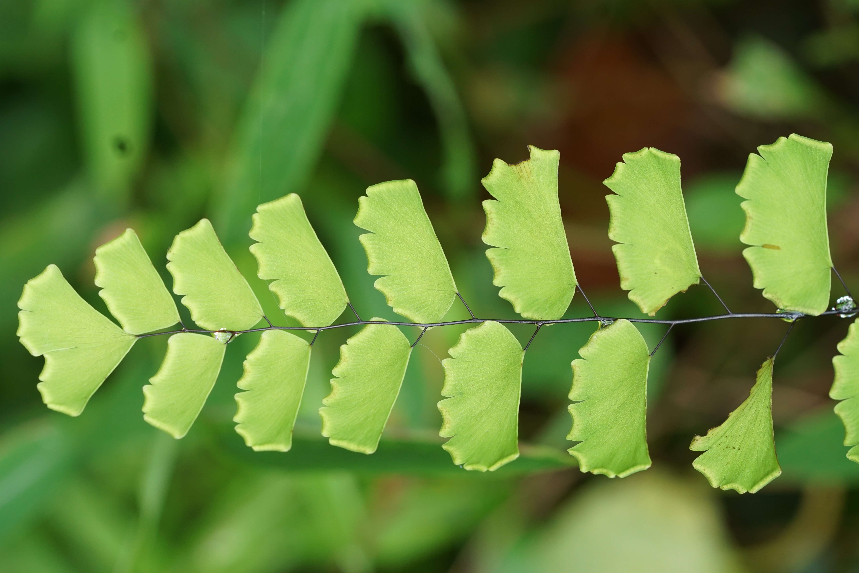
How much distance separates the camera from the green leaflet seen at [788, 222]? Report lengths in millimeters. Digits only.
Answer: 76
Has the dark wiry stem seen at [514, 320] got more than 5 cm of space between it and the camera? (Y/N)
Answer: Y
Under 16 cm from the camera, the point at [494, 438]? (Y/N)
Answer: Y
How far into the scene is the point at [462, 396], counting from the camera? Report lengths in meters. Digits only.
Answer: 0.075
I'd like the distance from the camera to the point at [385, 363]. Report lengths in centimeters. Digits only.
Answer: 7.7
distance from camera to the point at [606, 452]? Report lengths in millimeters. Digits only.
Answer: 75
